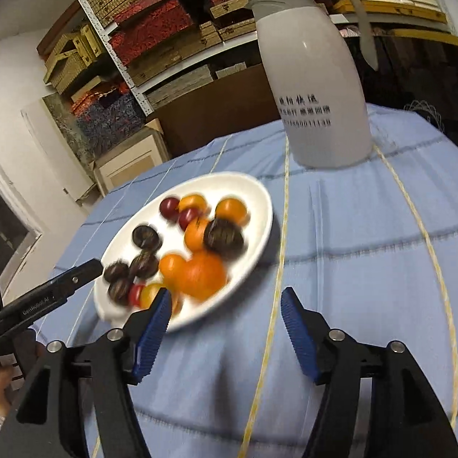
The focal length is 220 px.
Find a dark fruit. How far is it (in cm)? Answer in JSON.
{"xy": [222, 236], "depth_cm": 21.1}
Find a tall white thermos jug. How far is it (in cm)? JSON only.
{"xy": [307, 59], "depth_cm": 19.0}
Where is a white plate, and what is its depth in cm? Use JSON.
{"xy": [218, 185], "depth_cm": 32.6}
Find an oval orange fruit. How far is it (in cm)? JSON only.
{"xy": [194, 231], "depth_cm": 23.2}
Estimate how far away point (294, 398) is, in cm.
12.0
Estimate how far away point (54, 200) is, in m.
1.103
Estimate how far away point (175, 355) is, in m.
0.184
